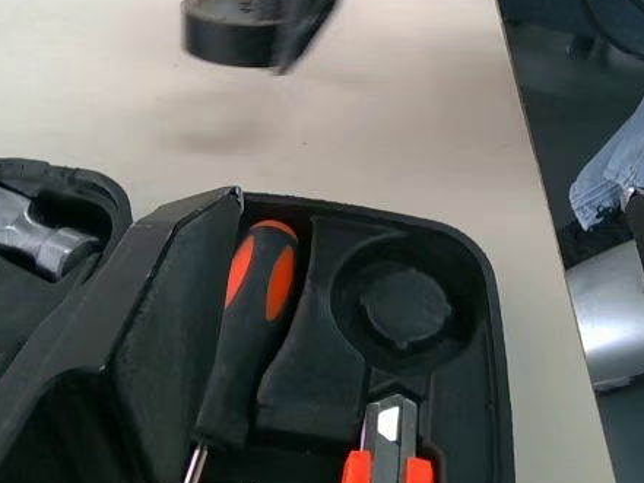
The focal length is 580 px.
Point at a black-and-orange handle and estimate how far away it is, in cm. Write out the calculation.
Position in the image: (262, 277)
Edges: (224, 448), (275, 221)
Size in pixels = sqrt((275 - 224)**2 + (448 - 221)**2) = 233 px
True size ~ 8.5 cm
Depth = focal length * true size / size in pixels = 580 * 8.5 / 233 = 21.2 cm
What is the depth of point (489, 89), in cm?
34.2
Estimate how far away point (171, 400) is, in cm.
7.1
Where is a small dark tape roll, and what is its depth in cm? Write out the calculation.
Position in the image: (222, 34)
Edges: (184, 26), (274, 33)
Size in pixels = sqrt((274 - 184)**2 + (33 - 26)**2) = 90 px
True size ~ 4.1 cm
Depth = focal length * true size / size in pixels = 580 * 4.1 / 90 = 26.4 cm
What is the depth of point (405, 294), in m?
0.222
